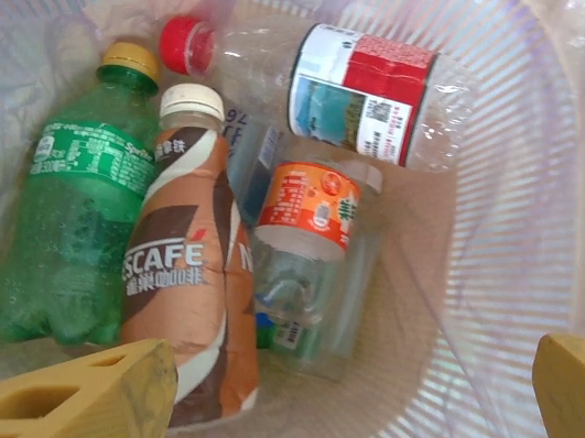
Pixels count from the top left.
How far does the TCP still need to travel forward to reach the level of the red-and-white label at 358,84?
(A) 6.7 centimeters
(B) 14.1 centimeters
(B)

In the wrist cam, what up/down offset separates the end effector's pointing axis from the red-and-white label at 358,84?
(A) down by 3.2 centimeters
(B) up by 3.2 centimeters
(B)

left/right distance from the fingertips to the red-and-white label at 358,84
Right by 0.3 centimeters.

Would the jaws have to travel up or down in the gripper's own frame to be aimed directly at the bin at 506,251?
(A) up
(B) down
(B)

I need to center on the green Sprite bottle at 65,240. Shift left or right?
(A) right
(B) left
(B)

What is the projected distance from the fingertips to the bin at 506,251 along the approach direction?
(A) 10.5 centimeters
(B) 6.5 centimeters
(A)

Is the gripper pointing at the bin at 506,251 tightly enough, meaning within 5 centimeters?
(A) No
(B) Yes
(A)

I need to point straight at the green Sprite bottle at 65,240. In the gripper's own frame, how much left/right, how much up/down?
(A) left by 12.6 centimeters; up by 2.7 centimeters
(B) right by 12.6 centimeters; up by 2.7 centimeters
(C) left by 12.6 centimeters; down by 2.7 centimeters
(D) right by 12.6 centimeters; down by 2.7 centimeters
(C)

